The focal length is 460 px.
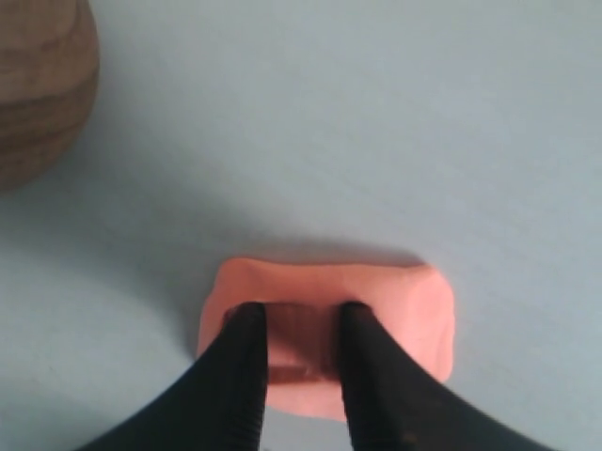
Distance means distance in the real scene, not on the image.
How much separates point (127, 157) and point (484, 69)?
0.100 m

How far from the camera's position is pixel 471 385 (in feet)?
0.444

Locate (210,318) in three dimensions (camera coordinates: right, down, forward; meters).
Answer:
(-0.025, 0.031, 0.130)

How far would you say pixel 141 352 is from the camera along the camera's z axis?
0.147 meters

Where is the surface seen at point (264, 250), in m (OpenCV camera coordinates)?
(-0.010, 0.013, 0.135)

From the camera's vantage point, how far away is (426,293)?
0.119 meters

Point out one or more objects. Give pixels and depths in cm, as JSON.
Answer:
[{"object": "clay", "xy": [404, 301], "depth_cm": 11.6}]

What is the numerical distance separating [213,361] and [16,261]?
0.096 m

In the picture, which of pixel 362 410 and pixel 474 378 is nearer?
pixel 362 410

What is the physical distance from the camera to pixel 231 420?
0.069m

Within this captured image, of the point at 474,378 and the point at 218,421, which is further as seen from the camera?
the point at 474,378

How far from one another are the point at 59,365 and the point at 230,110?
10.2cm

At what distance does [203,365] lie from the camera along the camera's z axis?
8.5 centimetres

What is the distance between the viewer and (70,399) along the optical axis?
6.10 inches

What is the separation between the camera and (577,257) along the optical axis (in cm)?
12.4

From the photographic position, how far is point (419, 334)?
119mm

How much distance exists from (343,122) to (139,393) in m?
0.108

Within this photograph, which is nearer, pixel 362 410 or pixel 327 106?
pixel 362 410
